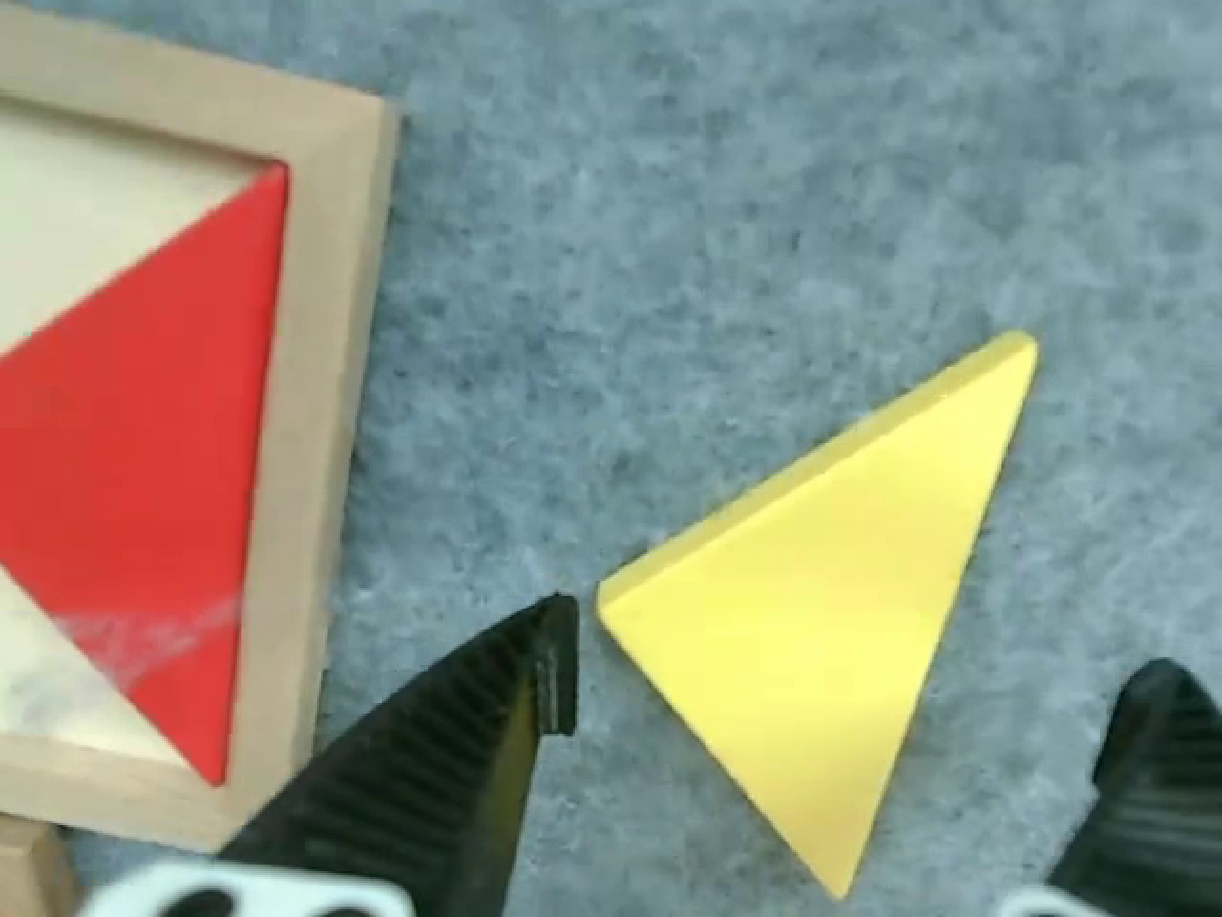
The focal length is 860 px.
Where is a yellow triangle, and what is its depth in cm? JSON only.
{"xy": [821, 631], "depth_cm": 12.5}
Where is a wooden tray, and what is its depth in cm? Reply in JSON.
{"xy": [325, 383], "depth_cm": 11.2}
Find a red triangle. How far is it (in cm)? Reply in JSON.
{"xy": [132, 423], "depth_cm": 11.4}
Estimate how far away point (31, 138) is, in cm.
10.4
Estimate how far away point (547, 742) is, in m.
0.142
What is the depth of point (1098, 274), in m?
0.113
